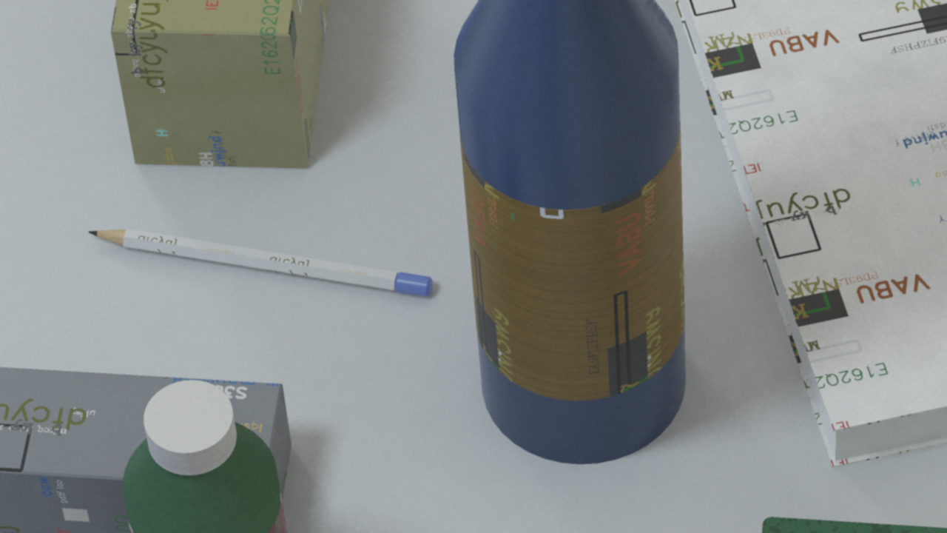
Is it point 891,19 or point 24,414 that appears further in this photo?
point 891,19

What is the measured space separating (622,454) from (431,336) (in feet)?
0.300

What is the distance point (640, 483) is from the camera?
1.545 metres

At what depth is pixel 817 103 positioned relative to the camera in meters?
1.619

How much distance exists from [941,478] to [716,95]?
0.191 metres

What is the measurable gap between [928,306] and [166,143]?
303 mm

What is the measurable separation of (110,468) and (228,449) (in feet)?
0.332

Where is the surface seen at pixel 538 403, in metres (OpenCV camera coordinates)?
(0.023, 0.049, 1.526)

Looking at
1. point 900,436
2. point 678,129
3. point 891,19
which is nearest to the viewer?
point 678,129

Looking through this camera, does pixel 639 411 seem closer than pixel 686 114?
Yes

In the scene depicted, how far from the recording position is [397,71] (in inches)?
65.79

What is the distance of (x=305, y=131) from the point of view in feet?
5.358

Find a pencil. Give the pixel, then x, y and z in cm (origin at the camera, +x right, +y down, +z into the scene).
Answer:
[270,260], at (-7.7, -0.2, 160.7)

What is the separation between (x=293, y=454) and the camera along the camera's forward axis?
156.0 centimetres

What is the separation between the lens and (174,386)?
142.9cm

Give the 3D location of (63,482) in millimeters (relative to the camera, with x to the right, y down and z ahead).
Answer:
(-146, 77, 1515)

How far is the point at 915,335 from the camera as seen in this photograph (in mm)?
1549

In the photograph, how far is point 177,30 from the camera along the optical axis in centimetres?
158.4
